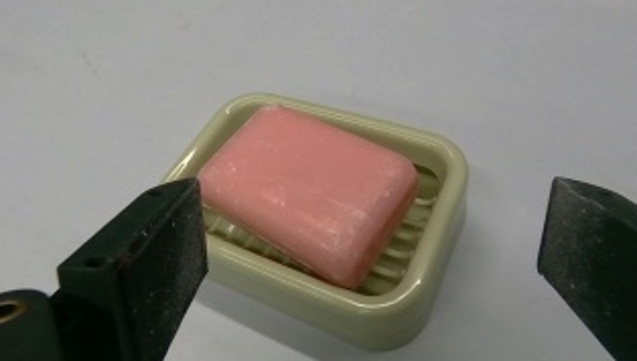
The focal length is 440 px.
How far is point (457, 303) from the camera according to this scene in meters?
0.17

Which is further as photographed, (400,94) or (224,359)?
(400,94)

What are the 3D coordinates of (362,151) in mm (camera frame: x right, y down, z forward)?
(17, -11, 168)

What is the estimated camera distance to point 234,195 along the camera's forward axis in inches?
6.66

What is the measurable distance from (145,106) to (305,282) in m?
0.18

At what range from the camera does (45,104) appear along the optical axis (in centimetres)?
30.0

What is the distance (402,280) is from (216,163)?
0.09 metres

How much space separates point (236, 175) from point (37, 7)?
329mm

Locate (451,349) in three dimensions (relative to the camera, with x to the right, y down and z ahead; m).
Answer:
(0.050, 0.064, 0.163)

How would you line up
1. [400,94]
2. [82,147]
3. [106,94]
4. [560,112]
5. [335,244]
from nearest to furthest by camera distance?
1. [335,244]
2. [560,112]
3. [400,94]
4. [82,147]
5. [106,94]

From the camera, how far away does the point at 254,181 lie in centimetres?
16.9

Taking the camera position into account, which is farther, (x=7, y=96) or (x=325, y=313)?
(x=7, y=96)

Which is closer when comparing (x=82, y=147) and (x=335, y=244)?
(x=335, y=244)

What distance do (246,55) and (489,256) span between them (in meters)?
0.20

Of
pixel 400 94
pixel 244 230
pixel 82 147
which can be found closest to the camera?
pixel 244 230

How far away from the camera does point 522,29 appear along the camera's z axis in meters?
0.26

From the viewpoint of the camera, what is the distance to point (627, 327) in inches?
2.82

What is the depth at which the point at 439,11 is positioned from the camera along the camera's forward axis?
0.28 metres

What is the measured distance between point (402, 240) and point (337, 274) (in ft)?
0.11

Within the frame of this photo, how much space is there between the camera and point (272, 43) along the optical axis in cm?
29.5

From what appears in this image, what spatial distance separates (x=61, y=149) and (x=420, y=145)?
0.708 ft

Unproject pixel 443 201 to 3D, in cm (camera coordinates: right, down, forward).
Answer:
(4.7, 0.8, 16.4)

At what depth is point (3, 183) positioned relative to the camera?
0.859 feet
